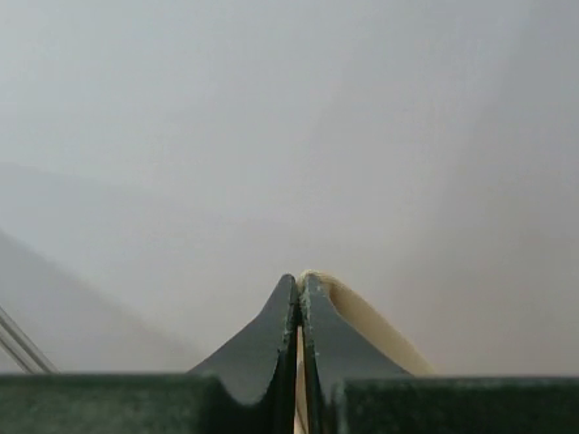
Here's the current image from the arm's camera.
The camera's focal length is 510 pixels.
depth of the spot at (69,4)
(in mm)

It's 570 millimeters away.

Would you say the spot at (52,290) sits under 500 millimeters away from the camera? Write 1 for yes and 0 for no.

0

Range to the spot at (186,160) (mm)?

It's roughly 624 millimeters from the lens.

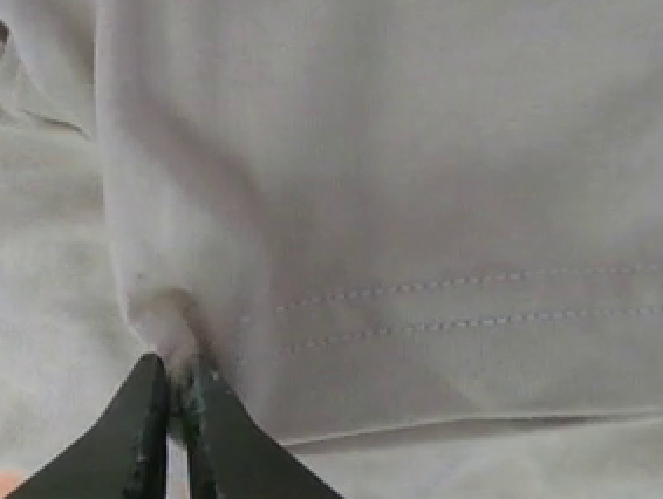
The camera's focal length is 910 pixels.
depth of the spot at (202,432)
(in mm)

It's 111 millimeters away.

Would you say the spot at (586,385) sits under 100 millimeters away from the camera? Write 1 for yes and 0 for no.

0

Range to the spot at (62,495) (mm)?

It's roughly 87 millimeters from the lens.

